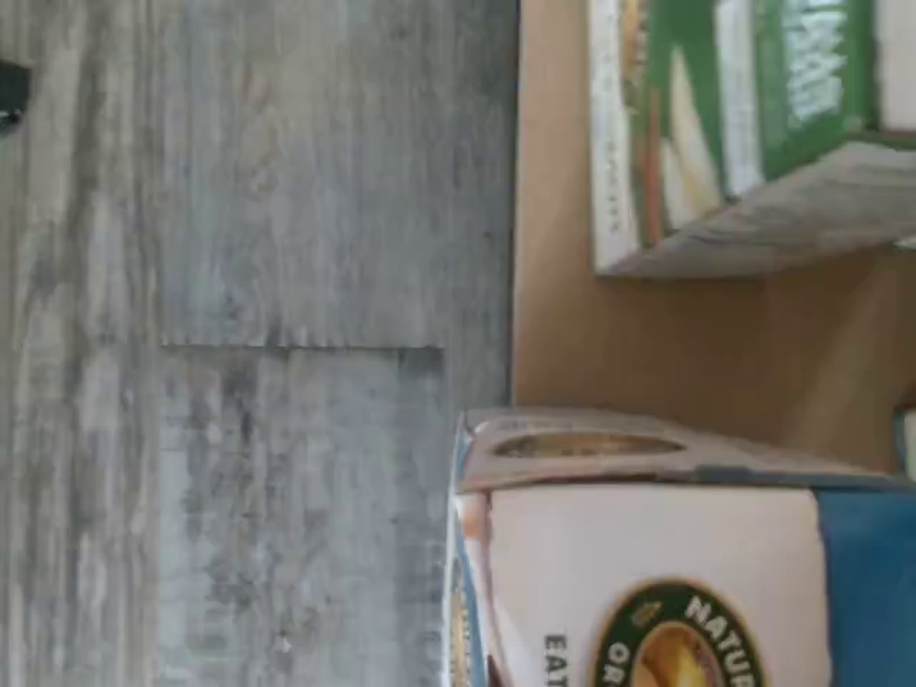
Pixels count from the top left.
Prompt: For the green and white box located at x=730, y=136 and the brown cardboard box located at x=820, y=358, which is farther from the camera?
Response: The brown cardboard box

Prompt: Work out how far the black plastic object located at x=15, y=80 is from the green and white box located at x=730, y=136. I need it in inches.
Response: Approximately 14.4 inches

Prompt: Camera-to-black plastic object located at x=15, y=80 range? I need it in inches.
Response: Approximately 16.0 inches

